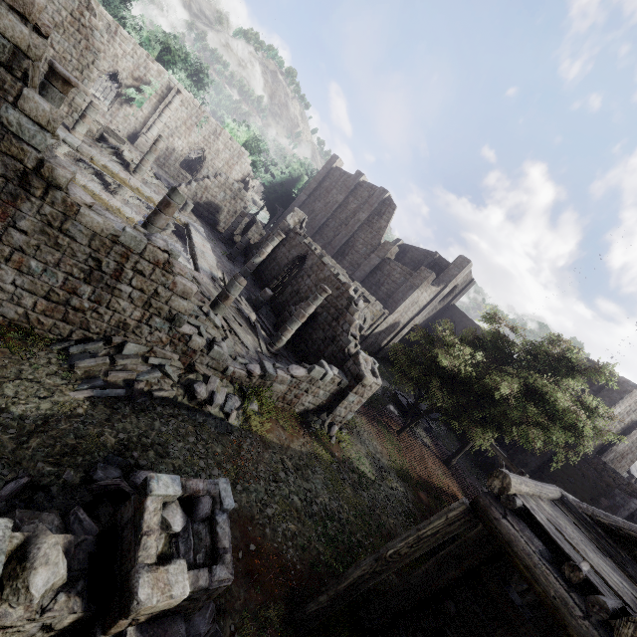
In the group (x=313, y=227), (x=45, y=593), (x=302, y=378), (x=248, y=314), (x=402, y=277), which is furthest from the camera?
(x=313, y=227)

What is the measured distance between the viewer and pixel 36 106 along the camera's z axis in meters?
5.61

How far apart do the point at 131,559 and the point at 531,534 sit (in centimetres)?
595

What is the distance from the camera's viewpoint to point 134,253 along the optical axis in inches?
303

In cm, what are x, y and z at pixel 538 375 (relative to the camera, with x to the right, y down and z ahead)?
(1314, 341, 1898)

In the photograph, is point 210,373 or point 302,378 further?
point 302,378

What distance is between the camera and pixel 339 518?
33.7ft

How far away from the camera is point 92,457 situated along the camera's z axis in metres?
6.46

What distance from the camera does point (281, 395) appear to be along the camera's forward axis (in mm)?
12609

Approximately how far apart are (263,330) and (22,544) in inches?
504

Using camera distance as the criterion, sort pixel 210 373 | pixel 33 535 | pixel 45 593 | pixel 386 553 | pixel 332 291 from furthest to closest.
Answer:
1. pixel 332 291
2. pixel 210 373
3. pixel 386 553
4. pixel 33 535
5. pixel 45 593

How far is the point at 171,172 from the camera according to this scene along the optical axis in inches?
1260

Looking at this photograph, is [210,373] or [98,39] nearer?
[210,373]

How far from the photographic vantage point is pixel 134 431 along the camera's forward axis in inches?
299

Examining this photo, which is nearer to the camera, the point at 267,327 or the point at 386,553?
the point at 386,553

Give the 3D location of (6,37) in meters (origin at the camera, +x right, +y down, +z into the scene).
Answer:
(-4.96, -4.47, 5.07)

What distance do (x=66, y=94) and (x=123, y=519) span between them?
9520 millimetres

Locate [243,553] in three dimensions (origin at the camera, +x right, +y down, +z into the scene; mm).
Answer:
(-1676, 5251, 7105)

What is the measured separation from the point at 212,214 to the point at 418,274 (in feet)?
62.0

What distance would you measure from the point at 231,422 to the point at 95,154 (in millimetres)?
16922

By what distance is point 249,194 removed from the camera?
110ft

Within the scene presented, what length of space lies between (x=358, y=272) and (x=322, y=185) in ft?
44.9

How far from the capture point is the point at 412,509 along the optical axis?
557 inches
